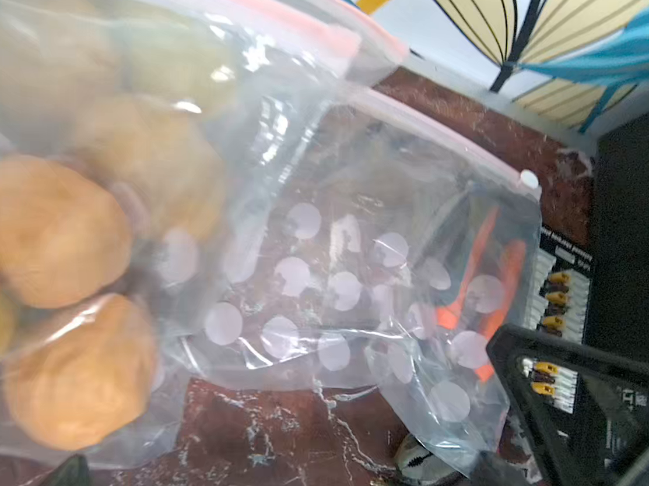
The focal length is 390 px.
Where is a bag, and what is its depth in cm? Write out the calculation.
Position in the image: (381, 275)
Opposite edges: (342, 386), (436, 123)
Apparent size = sqrt((436 - 342)^2 + (386 - 123)^2) = 279 px
Real size: about 20.2 cm
Depth = focal length * real size / apparent size = 390 * 20.2 / 279 = 28.2 cm
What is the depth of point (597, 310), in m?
0.316
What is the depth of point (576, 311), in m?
0.317
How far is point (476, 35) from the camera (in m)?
0.341
